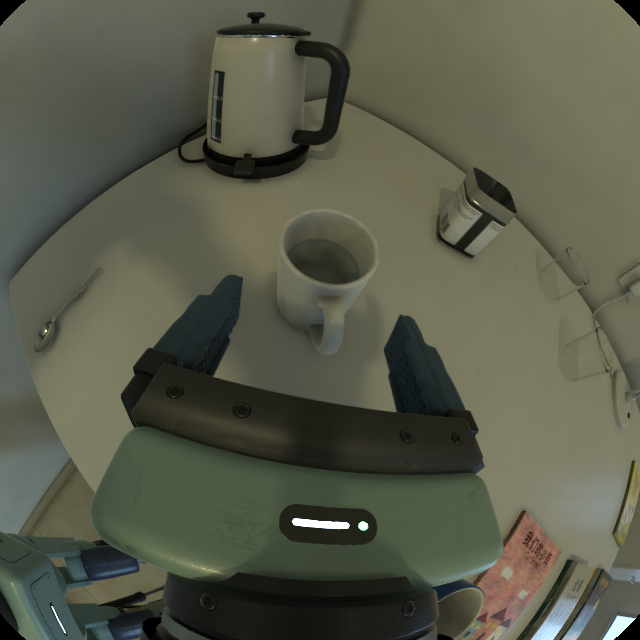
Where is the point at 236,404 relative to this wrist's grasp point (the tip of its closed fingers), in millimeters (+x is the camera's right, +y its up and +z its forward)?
(-19, -23, -94)

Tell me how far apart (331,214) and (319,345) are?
0.11m

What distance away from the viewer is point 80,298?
227 mm

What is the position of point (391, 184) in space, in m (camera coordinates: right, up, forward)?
(0.122, 0.231, 0.395)

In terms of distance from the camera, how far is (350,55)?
1.372 feet

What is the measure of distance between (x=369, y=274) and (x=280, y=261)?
68 mm

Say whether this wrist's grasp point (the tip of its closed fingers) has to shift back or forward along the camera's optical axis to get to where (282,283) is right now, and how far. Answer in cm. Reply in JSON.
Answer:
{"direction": "forward", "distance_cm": 6.0}

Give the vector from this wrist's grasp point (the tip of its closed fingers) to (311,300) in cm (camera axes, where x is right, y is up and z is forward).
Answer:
(-0.6, 1.2, 4.8)

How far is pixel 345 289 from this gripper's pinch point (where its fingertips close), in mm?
41

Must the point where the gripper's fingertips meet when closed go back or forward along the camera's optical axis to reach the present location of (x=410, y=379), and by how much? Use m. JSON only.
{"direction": "back", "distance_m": 0.035}

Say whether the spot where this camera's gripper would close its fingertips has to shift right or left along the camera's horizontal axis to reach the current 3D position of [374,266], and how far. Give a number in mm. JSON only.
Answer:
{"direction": "right", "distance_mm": 43}

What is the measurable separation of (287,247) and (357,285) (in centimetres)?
7.6

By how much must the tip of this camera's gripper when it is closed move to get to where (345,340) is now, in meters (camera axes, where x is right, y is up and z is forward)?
(0.028, -0.024, 0.117)

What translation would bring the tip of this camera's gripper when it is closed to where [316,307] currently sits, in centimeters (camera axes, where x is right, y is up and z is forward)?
(-0.2, 0.8, 5.8)

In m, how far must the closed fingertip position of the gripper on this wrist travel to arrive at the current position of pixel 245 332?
0.13

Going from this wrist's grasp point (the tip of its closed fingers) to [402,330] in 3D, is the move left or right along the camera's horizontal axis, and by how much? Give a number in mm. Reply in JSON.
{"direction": "right", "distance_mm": 47}

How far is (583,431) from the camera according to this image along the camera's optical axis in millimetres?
285

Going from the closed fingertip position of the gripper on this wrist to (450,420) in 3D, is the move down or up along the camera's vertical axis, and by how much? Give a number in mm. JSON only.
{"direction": "down", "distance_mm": 34}

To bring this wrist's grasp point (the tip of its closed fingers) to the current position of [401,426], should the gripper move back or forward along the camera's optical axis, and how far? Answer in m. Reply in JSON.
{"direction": "back", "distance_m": 0.088}

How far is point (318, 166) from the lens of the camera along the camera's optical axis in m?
0.38
